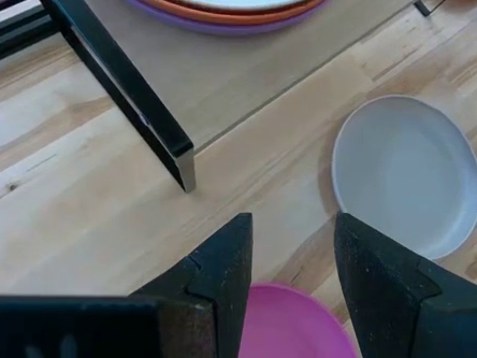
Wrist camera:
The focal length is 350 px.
the pink plate near (291, 330) depth (mm): 328
lateral and vertical TCP move to the purple plate near (203, 27) (mm; positive means right and down): [-49, -64]
Wrist image vertical direction from the tool axis for the pink plate near (291, 330): down
the purple plate near (203, 27) depth along approach from the fingertips (mm): 130
